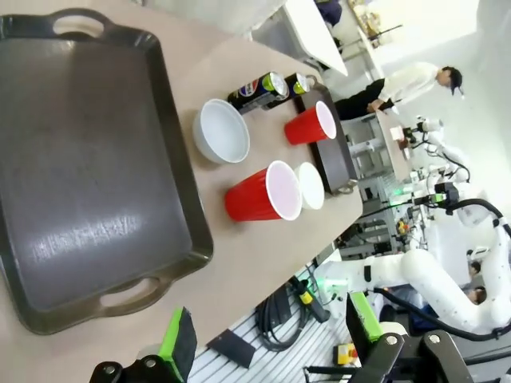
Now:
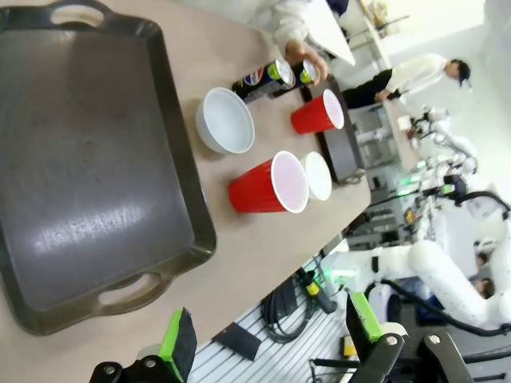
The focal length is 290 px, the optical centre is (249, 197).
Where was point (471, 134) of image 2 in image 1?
[463, 143]
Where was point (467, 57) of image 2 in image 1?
[459, 65]
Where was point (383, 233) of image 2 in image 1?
[376, 244]
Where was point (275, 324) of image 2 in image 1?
[269, 332]
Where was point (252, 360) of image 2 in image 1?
[247, 367]
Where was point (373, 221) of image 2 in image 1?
[365, 232]
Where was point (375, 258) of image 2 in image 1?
[368, 268]
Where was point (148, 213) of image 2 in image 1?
[148, 220]
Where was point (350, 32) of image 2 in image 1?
[343, 42]
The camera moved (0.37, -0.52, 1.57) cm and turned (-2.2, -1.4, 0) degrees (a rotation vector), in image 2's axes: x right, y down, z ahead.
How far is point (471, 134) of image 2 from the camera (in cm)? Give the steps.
Match in image 1: (463, 143)
Lens distortion: too large to triangulate
Depth ≈ 403.1 cm
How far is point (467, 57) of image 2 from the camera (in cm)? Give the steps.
Match in image 1: (459, 65)
Lens distortion: too large to triangulate
Depth ≈ 373.8 cm
